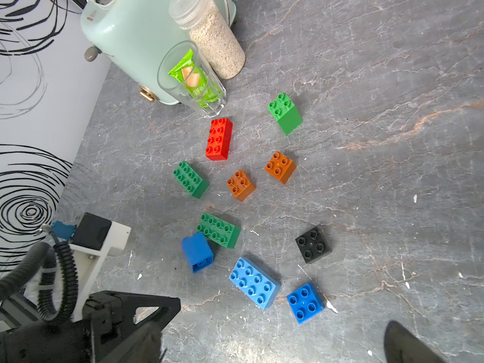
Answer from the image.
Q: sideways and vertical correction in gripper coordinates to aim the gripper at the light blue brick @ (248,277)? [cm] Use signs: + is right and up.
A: (-3.3, -12.7)
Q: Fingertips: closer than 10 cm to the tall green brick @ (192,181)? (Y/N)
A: N
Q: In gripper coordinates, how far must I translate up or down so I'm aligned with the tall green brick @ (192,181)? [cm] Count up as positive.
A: -5.3
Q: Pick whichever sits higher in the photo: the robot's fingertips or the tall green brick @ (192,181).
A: the tall green brick @ (192,181)
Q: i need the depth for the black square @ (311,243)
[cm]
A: 27.4
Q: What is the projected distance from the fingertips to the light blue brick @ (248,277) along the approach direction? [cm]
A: 16.3
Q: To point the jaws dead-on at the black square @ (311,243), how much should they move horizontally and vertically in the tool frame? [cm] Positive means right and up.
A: (4.5, -7.6)
